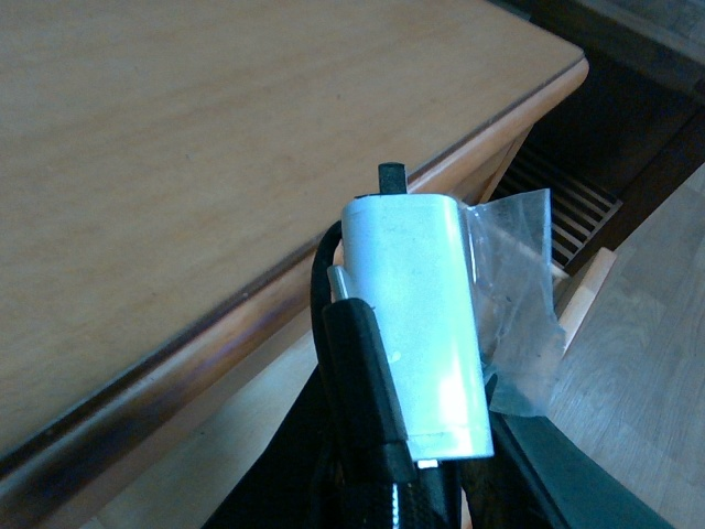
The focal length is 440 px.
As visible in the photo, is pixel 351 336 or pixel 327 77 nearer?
pixel 351 336

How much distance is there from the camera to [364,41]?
26.2 centimetres

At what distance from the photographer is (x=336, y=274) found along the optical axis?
0.08m

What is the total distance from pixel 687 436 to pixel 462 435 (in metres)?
0.89

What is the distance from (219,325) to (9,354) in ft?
0.17

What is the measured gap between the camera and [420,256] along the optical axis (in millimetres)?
81

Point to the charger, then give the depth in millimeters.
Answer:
(413, 299), 78 millimeters

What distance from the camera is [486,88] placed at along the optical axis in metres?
0.25

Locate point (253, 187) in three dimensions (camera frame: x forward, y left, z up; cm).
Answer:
(16.4, 3.7, 3.1)

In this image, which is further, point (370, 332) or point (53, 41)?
point (53, 41)

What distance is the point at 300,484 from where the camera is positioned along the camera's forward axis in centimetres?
6.1

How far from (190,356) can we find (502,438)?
3.34 inches

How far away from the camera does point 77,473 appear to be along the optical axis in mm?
105

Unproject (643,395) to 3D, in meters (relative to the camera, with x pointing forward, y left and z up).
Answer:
(0.767, -0.514, -0.219)

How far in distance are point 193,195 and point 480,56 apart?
0.708 feet

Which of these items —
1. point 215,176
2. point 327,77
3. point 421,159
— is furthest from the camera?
point 327,77

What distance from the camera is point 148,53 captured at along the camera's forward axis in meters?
0.21

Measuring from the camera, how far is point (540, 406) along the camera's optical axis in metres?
0.07
